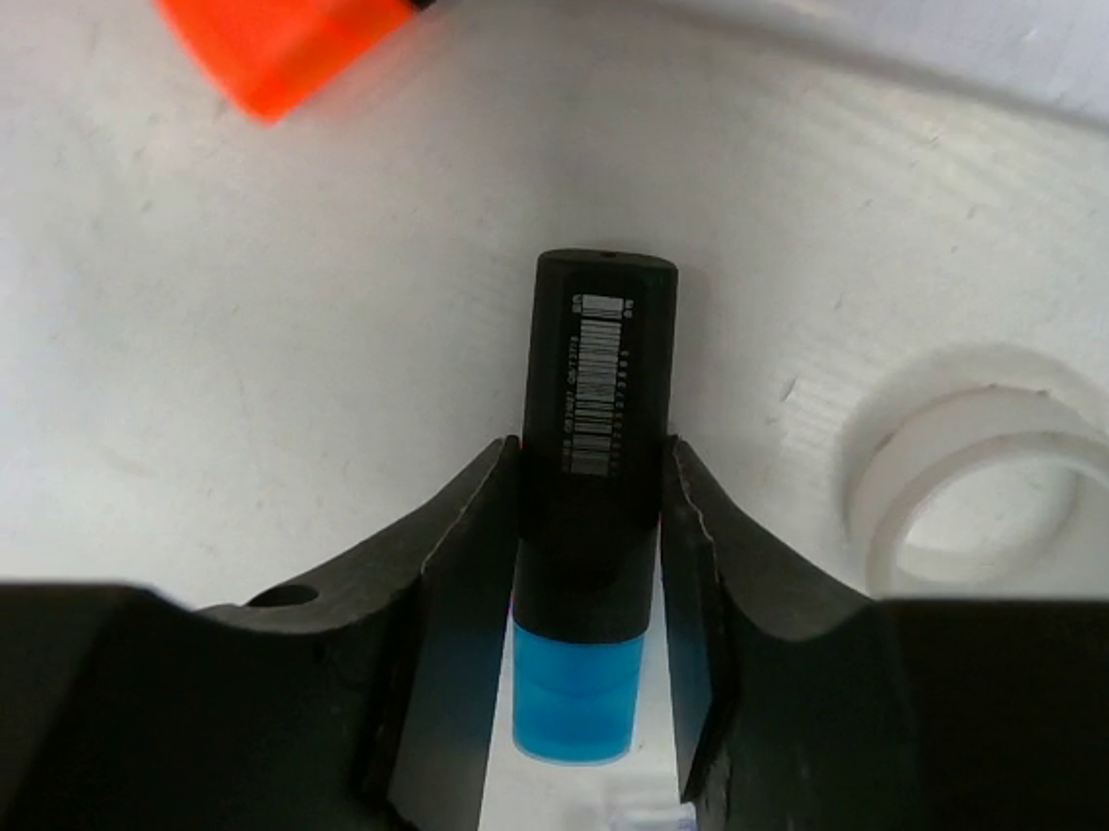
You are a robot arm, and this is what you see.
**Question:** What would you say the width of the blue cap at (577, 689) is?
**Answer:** 0.025 metres

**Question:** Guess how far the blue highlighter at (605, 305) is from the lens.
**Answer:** 0.126 metres

